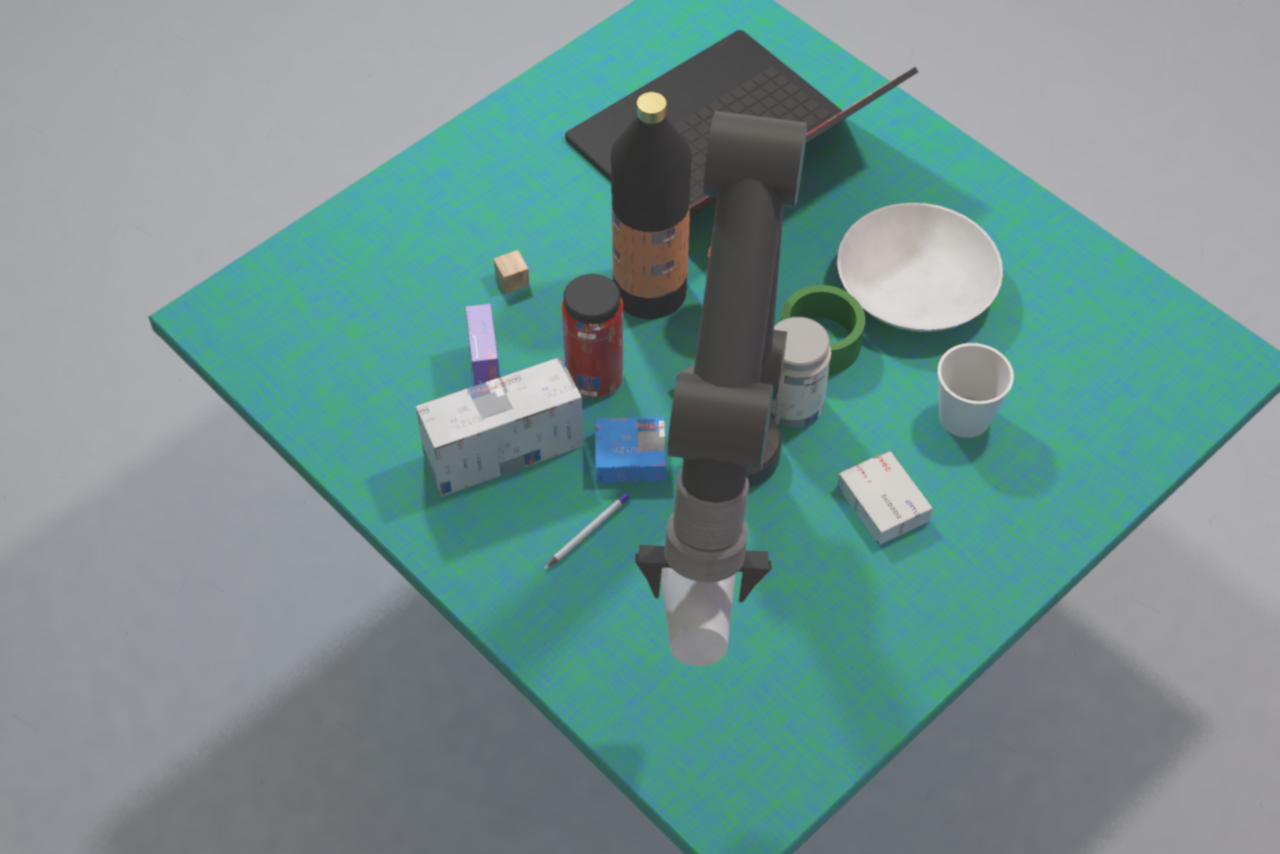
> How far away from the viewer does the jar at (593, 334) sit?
around 2.01 m
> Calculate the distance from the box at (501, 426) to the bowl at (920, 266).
around 0.57 m
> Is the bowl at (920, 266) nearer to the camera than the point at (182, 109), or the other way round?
the bowl at (920, 266)
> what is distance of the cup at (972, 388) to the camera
around 2.10 m
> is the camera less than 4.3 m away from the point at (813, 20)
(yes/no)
yes
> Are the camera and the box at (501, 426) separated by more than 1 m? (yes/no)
yes
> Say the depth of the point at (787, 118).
around 2.35 m
